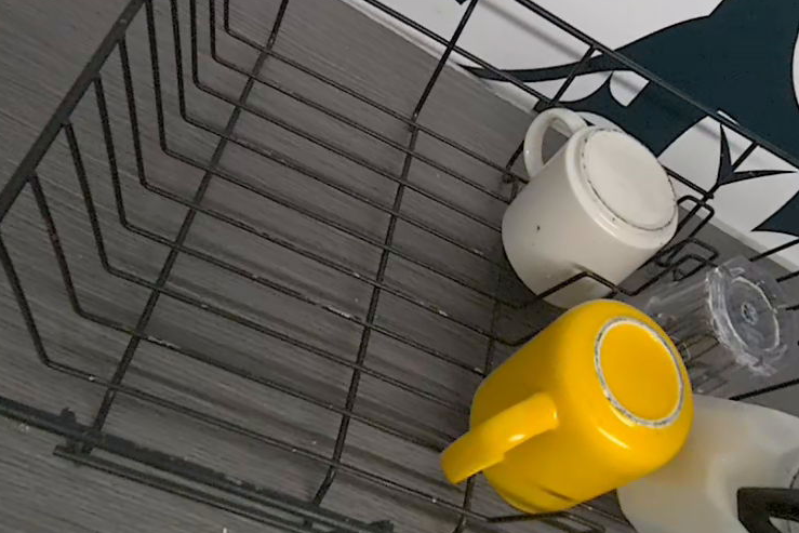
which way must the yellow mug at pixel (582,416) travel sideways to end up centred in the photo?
left
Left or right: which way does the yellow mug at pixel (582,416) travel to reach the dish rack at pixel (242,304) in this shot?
left
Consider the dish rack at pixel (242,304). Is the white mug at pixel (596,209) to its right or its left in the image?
right
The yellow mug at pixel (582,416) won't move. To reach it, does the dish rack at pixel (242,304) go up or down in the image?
down
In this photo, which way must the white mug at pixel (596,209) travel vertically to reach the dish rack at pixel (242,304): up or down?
down
